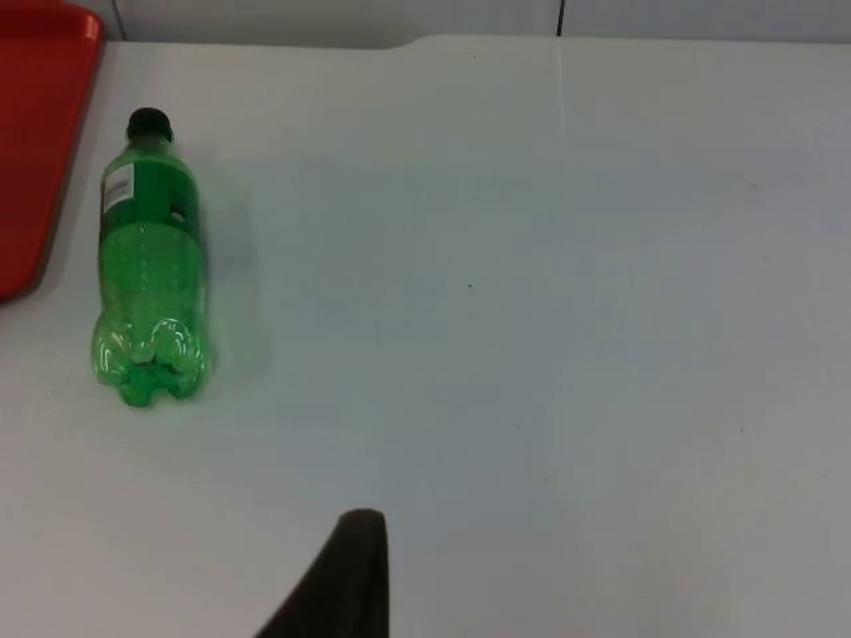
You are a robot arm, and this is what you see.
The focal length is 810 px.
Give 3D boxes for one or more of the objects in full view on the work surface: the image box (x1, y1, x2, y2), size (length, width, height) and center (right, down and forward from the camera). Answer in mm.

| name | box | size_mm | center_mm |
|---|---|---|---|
| green plastic bottle | [92, 108, 209, 407] | [231, 58, 60] | [-168, -50, 516] |

